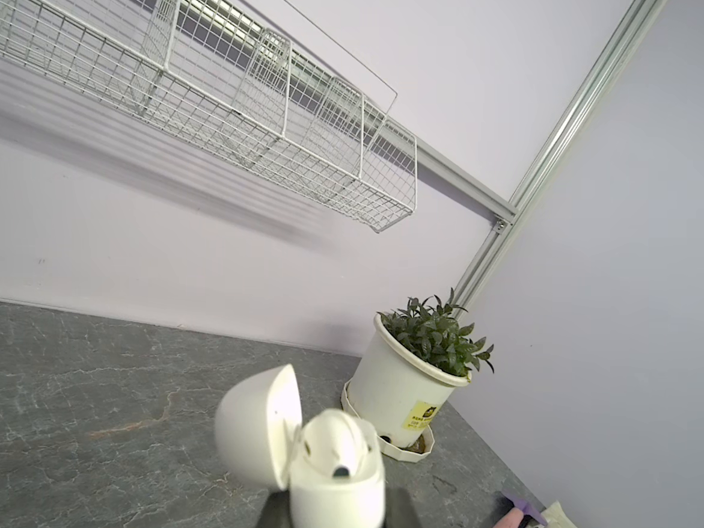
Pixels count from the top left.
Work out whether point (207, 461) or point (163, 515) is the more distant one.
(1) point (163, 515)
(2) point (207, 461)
(2)

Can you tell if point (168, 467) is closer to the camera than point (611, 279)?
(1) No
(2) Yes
(2)

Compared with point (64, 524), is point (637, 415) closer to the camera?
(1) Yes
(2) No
(2)

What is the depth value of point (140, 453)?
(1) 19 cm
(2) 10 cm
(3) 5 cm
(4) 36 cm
(4)

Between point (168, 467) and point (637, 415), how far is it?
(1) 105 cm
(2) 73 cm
(2)

